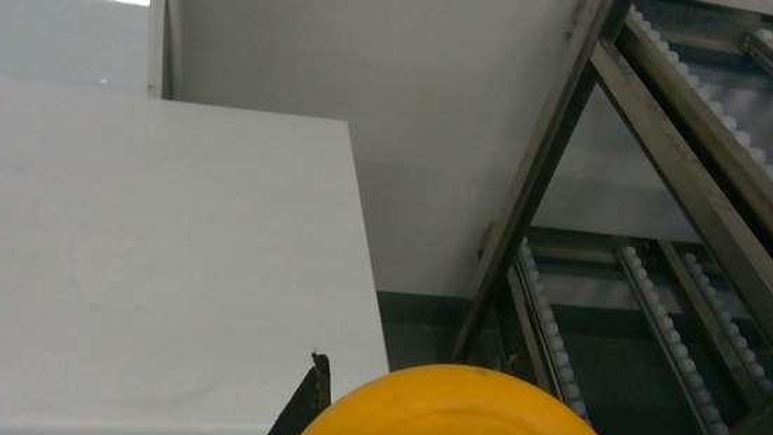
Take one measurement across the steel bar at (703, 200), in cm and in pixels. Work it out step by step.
True size ≈ 4.6 cm
Edges: (685, 212), (720, 190)
Size in the image = √((720 - 685)² + (212 - 190)²) = 41 px
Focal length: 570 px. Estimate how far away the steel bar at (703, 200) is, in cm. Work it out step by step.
Depth = focal length × true size / size in the image = 570 × 4.6 / 41 = 64.0 cm
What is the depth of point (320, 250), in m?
0.555
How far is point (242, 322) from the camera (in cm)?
46.6
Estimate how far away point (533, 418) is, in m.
0.065
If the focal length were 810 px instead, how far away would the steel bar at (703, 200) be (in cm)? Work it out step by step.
Depth = focal length × true size / size in the image = 810 × 4.6 / 41 = 90.9 cm
